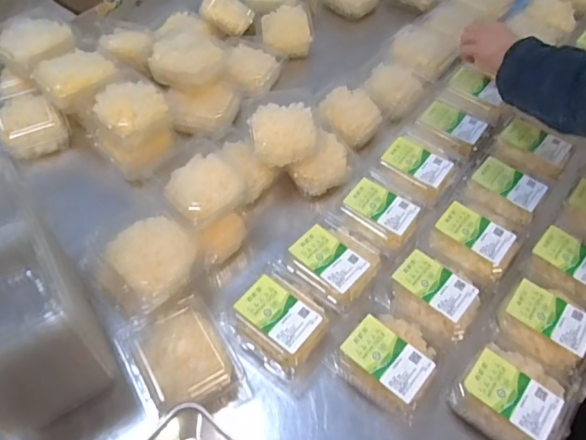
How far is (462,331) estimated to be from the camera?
605 millimetres

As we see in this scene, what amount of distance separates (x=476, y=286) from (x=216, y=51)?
1.864ft

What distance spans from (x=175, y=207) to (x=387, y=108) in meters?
0.423

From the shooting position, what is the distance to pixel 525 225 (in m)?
0.686

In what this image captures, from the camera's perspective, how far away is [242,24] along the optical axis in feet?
3.066

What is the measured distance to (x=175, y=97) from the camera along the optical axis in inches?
32.16

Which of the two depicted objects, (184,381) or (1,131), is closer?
(184,381)

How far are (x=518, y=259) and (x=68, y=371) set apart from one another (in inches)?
22.79

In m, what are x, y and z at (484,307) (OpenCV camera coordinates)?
(0.253, 0.115, 0.622)

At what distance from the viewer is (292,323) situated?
0.596 meters

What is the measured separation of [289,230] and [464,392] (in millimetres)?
390

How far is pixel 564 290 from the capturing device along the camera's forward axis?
25.16 inches

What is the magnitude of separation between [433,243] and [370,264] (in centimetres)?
10.2

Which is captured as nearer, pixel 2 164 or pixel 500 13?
pixel 2 164

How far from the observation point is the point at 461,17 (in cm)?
94.9

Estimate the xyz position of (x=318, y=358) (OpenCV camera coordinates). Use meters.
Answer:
(0.034, 0.181, 0.628)

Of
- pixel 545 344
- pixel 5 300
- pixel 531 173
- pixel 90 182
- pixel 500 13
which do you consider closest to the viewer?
pixel 5 300

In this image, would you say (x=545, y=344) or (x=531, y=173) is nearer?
(x=545, y=344)

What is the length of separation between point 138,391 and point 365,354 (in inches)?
10.44

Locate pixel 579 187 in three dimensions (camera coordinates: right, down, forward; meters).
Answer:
(0.427, -0.049, 0.696)

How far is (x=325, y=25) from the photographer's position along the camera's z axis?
101.8 centimetres

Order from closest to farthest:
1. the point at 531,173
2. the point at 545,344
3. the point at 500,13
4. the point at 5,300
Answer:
1. the point at 5,300
2. the point at 545,344
3. the point at 531,173
4. the point at 500,13

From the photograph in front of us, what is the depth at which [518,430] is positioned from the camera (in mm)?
521
